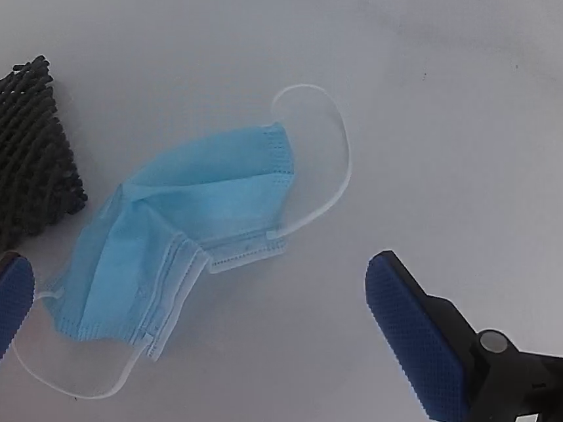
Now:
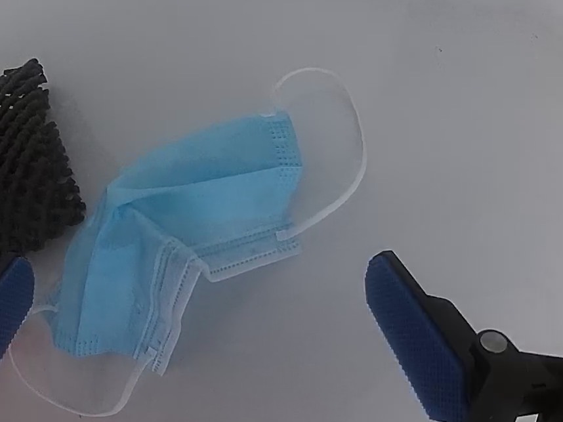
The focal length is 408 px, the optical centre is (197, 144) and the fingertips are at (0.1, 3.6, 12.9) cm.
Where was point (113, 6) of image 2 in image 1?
[119, 9]
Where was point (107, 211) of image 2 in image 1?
[122, 204]
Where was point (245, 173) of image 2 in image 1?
[245, 177]
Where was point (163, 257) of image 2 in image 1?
[172, 249]
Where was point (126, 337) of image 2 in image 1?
[125, 323]
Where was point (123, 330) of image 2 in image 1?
[123, 316]
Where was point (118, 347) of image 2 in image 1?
[116, 332]
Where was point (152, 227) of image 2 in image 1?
[163, 221]
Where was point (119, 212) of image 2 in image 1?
[133, 206]
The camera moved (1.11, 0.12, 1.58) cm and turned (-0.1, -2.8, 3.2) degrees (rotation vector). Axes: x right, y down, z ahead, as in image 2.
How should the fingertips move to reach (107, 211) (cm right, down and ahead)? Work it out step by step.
In image 1: (122, 204)
Lens distortion: small
With the camera's turn undone = (122, 204) rotated by (0.1, 2.8, -3.2) degrees = (146, 206)
Shift in x = 146 − 107 = 39 px
Pixels from centre = 146 − 197 = -51 px
Depth = (focal length × move right − pixels from centre × move ahead) / shift = (408 × 1.11 − (-51) × 1.58) / 39 = (452.88 − (-80.58)) / 39 = 533.46 / 39 = 13.7 cm
Right of the camera = (x − centre x) × depth / focal length = (107 − 197) × 13.7 / 408 = -3.0 cm
Down from the camera = (y − centre y) × depth / focal length = (211 − 144) × 13.7 / 408 = 2.2 cm
Offset = (right, down, depth) − fingertips = (-3.0, 2.2, 13.7) − (0.1, 3.6, 12.9) = (-3.1, -1.4, 0.8) cm
Between the fingers? maybe
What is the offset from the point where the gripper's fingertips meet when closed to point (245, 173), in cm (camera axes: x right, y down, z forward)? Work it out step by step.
In image 1: (245, 177)
Lens distortion: small
With the camera's turn undone = (245, 177) rotated by (0.1, 2.8, -3.2) degrees = (267, 173)
Shift in x = 267 − 245 = 22 px
Pixels from centre = 267 − 197 = 70 px
Depth = (focal length × move right − pixels from centre × move ahead) / shift = (408 × 1.11 − 70 × 1.58) / 22 = (452.88 − 110.6) / 22 = 342.28 / 22 = 15.6 cm
Right of the camera = (x − centre x) × depth / focal length = (245 − 197) × 15.6 / 408 = 1.8 cm
Down from the camera = (y − centre y) × depth / focal length = (173 − 144) × 15.6 / 408 = 1.1 cm
Offset = (right, down, depth) − fingertips = (1.8, 1.1, 15.6) − (0.1, 3.6, 12.9) = (1.7, -2.5, 2.7) cm
Between the fingers? no
